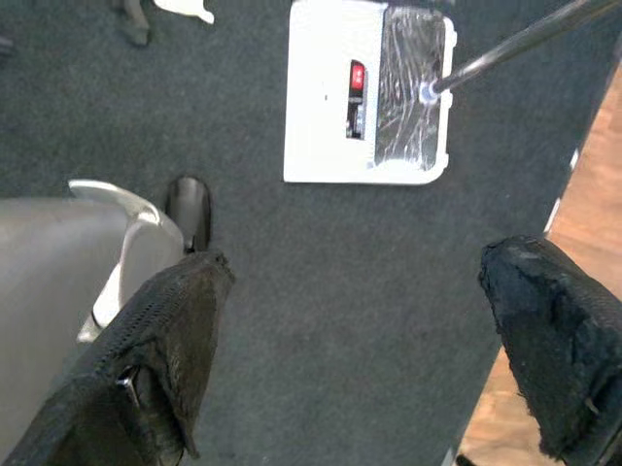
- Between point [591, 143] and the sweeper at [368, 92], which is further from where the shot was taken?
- Point [591, 143]
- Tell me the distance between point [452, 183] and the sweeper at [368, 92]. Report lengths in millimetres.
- Approximately 228 millimetres
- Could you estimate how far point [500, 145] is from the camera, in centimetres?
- Approximately 70.9 centimetres
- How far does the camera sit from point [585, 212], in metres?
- Approximately 0.771 metres
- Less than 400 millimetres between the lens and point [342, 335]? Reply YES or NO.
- NO
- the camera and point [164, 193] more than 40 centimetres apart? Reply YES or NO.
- YES
